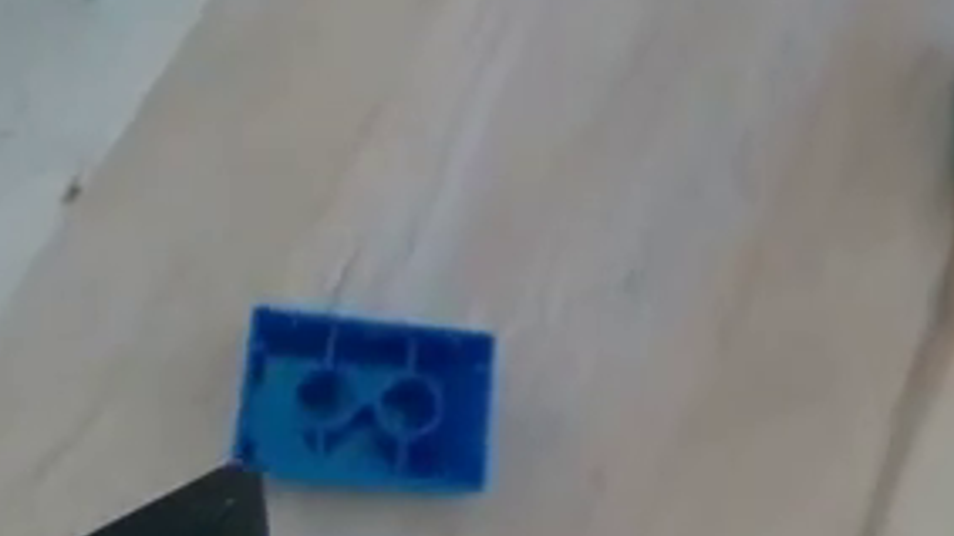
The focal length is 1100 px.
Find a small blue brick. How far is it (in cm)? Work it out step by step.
Position in the image: (365, 392)
Edges: (243, 390), (487, 419)
Apparent span = sqrt((487 - 243)^2 + (419 - 390)^2) = 246 px
True span ≈ 4.7 cm
Depth = focal length * true span / apparent span = 1100 * 4.7 / 246 = 21.0 cm
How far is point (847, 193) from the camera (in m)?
0.271
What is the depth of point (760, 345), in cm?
25.4
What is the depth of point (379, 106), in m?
0.252
